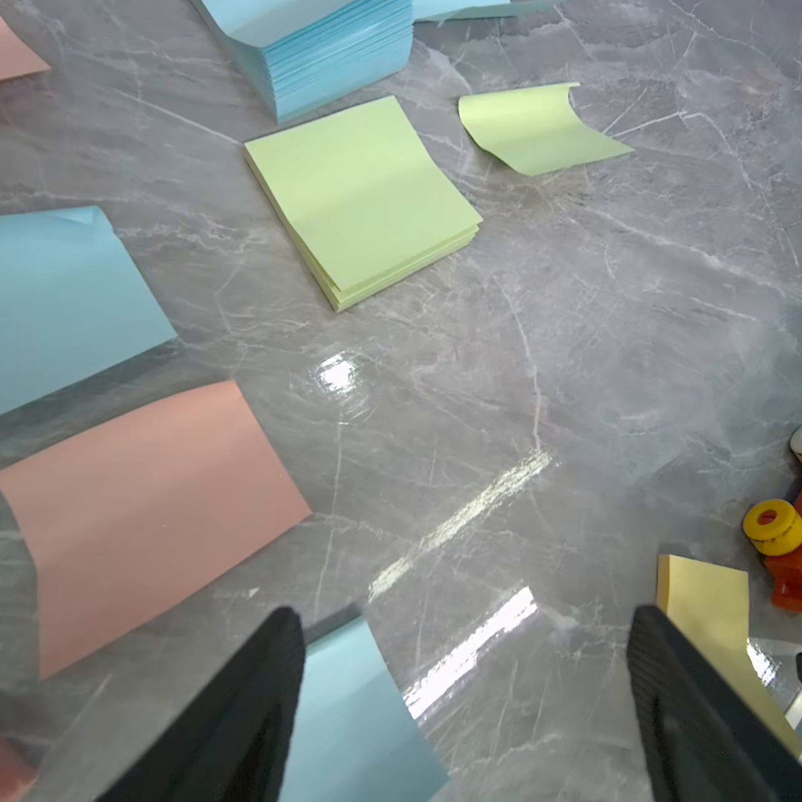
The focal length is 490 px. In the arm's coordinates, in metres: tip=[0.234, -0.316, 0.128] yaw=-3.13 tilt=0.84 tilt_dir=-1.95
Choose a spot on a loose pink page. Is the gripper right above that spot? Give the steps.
Loose pink page: pixel (146, 518)
Where the gripper would land: (359, 571)
Gap right in the picture ≈ -0.076 m
Gap up in the picture ≈ 0.020 m
Picture right, in the arm's axes = (cos(yaw), sin(yaw)) = (cos(-3.13), sin(-3.13)) = (-1.000, -0.012)
Picture up, in the arm's axes = (-sin(yaw), cos(yaw)) = (0.012, -1.000)
Move = gap right · picture right + gap up · picture up = -0.076 · (-1.000, -0.012) + 0.020 · (0.012, -1.000) = (0.076, -0.019) m
Target = tip + move = (0.234, -0.316) + (0.076, -0.019) = (0.310, -0.335) m
Length of the move = √(0.076² + (-0.019)²) = 0.078 m
Lined up (within 0.02 m)? 0.078 ≥ 0.02, so no
